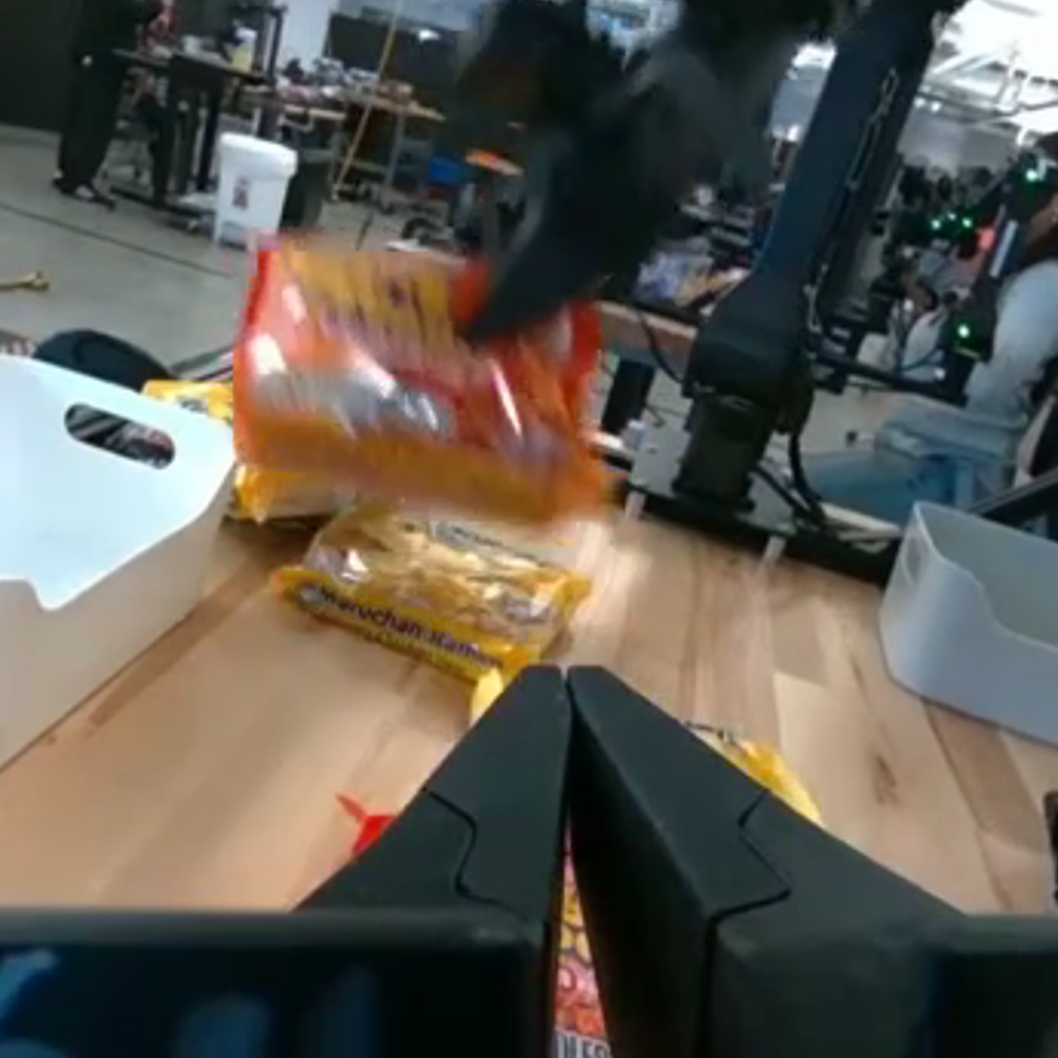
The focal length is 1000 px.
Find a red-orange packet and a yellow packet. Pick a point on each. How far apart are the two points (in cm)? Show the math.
Red-orange packet: at (421, 415), depth ≈ 36.4 cm
Yellow packet: at (412, 581), depth ≈ 49.9 cm
Difference in the image plane ≈ 6.7 cm
Depth difference = 49.9 - 36.4 = 13.5 cm
Distance = sqrt(difference in the image plane^2 + depth difference^2) = sqrt(6.7^2 + 13.5^2) = 15.1 cm
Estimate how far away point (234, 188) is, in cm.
565.5
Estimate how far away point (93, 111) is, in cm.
550.0
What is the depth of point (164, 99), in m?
5.597
